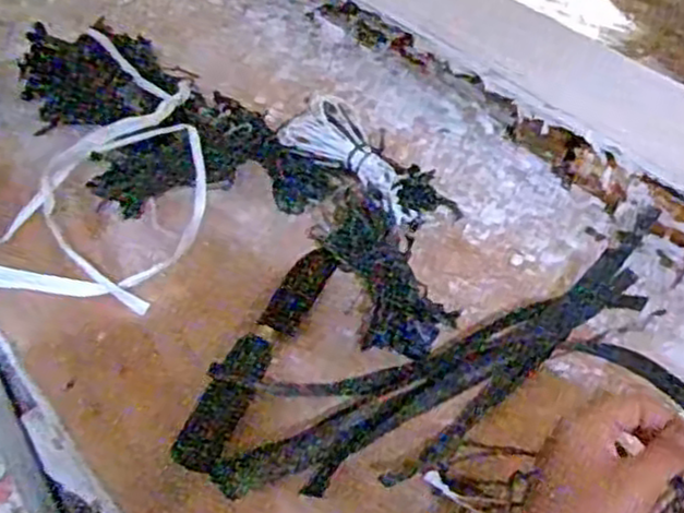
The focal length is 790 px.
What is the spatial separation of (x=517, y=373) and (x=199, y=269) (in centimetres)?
23.7

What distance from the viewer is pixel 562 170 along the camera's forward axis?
2.202ft

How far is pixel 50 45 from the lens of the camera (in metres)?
0.683

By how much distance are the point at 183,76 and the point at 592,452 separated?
476 millimetres

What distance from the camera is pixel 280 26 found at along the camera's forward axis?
32.43 inches

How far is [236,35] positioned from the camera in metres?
0.803

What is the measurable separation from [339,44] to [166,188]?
289 millimetres

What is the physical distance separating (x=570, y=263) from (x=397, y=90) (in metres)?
0.256

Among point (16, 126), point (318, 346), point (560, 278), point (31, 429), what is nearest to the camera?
point (318, 346)

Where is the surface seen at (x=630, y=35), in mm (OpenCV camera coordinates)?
(888, -681, 2407)

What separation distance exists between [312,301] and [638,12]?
2183mm

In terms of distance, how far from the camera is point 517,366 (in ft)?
1.748

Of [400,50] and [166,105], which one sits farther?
[400,50]

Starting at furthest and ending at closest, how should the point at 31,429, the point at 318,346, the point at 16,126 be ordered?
the point at 31,429 → the point at 16,126 → the point at 318,346

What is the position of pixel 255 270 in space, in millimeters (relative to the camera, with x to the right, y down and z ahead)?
(-64, 10, 590)

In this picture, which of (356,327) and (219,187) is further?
(219,187)

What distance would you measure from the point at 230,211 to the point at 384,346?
17.4 cm

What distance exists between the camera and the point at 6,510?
1.203m

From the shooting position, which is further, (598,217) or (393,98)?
(393,98)

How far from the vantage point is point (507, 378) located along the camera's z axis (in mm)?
526

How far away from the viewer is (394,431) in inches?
19.36

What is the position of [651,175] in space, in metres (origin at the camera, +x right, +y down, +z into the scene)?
(0.241, -0.063, 0.607)

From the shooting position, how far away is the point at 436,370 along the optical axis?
522 millimetres
